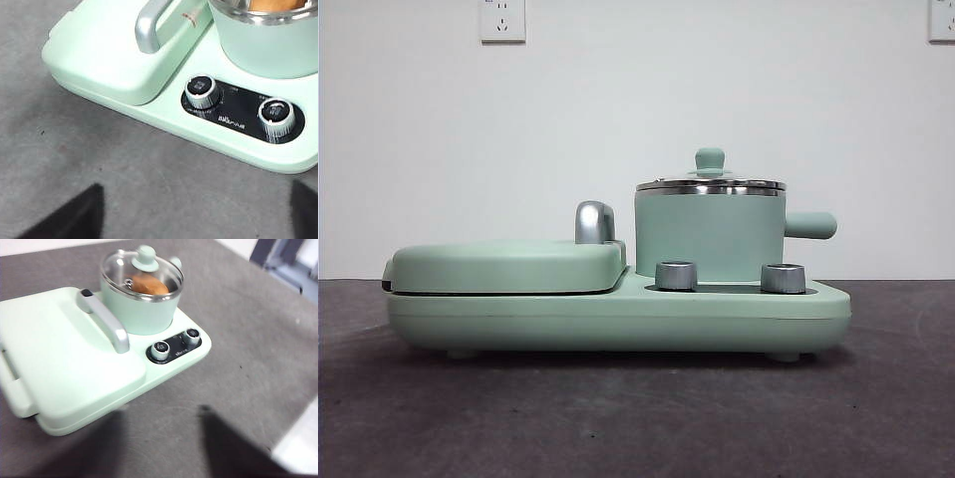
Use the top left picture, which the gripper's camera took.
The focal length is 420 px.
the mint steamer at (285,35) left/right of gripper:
Right.
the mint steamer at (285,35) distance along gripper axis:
27.6 centimeters.
